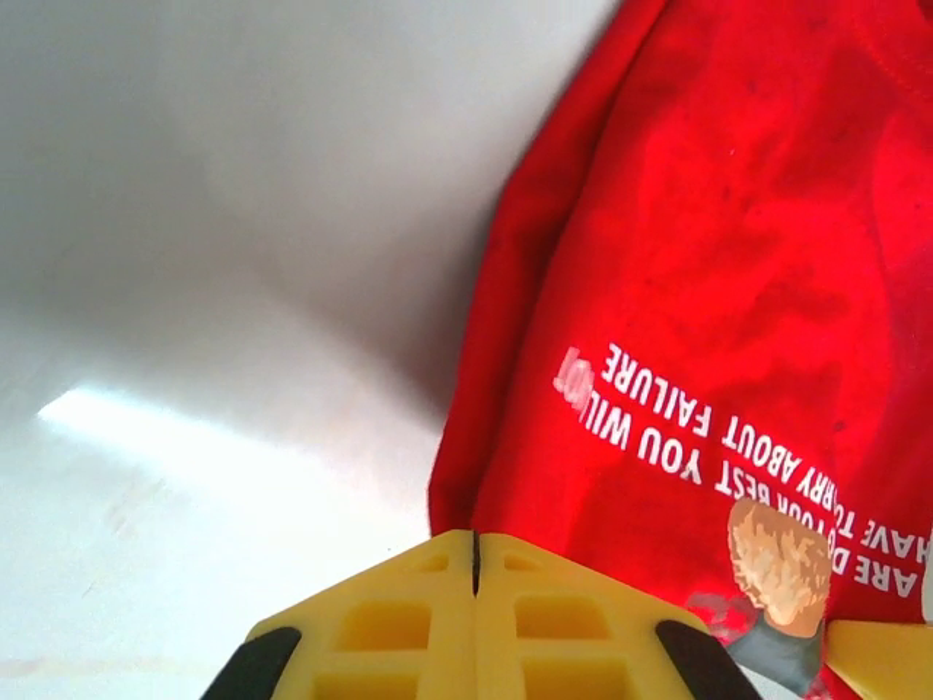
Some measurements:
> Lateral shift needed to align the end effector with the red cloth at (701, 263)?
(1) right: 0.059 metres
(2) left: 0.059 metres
1
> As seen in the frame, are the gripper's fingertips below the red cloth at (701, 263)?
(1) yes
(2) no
1
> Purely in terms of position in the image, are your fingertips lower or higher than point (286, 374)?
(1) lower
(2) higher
1
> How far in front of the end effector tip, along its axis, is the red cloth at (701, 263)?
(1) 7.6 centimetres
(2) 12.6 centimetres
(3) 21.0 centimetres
1
